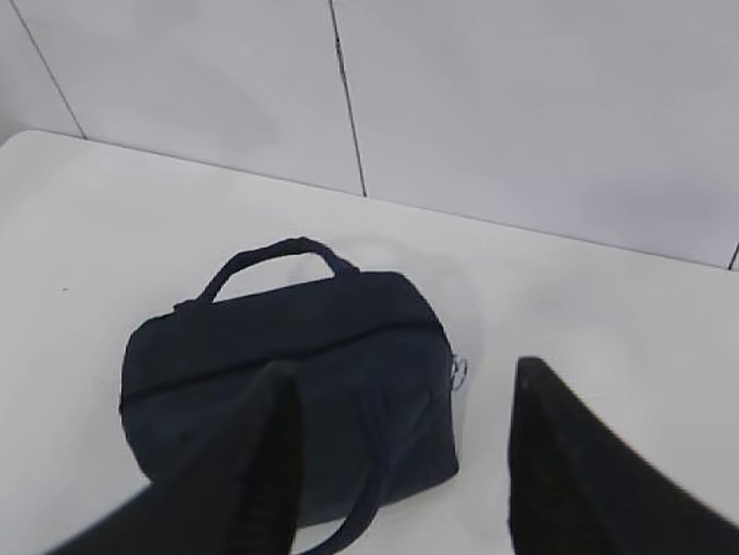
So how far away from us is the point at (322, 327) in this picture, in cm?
51.7cm
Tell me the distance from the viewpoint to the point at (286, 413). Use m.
0.107m
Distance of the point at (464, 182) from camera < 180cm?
yes
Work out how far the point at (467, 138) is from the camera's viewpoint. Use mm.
734mm
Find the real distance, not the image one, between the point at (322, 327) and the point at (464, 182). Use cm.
33.4cm
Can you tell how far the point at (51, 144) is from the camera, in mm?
1019mm
